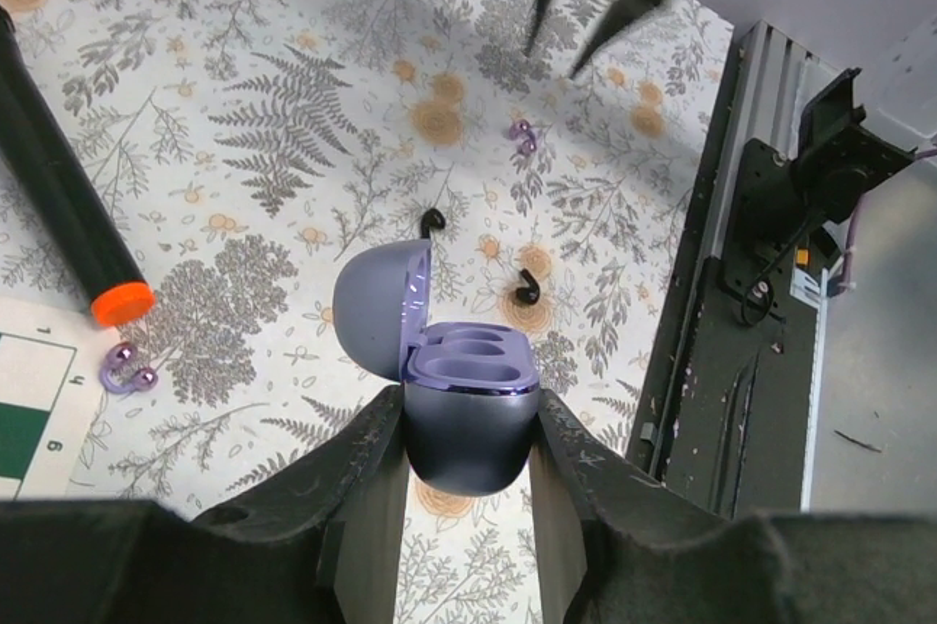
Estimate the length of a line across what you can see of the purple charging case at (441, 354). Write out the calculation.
Actual size ≈ 5.4 cm
Edges: (379, 247), (514, 479)
Size in pixels = √((514 - 379)² + (479 - 247)²) = 268 px
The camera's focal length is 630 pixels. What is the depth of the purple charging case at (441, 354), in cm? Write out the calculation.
Distance = focal length · actual size / size in pixels = 630 · 5.4 / 268 = 12.7 cm
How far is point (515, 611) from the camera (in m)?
0.380
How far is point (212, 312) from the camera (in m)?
0.387
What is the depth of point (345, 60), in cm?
50.3
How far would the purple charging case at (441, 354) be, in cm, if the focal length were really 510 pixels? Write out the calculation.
Distance = focal length · actual size / size in pixels = 510 · 5.4 / 268 = 10.3 cm
